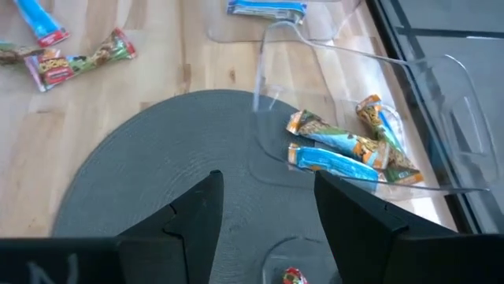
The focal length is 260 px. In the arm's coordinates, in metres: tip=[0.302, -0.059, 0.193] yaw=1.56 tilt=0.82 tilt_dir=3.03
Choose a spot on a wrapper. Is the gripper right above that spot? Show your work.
Wrapper: pixel (366, 150)
Spot straight below the gripper: (240, 236)
Offset right in the image ~ 0.158 m
Offset up in the image ~ 0.103 m
Image right, in the arm's axes = (cos(yaw), sin(yaw)) = (cos(1.56), sin(1.56)) = (0.011, 1.000)
Image up, in the arm's axes = (-sin(yaw), cos(yaw)) = (-1.000, 0.011)
Move = offset right * image right + offset up * image up = 0.158 * (0.011, 1.000) + 0.103 * (-1.000, 0.011) = (-0.101, 0.159) m
Target = tip + move = (0.302, -0.059) + (-0.101, 0.159) = (0.201, 0.100) m
Length of the move = sqrt((-0.101)**2 + 0.159**2) = 0.188 m
Lined up (within 0.02 m)? 0.188 >= 0.02, so no
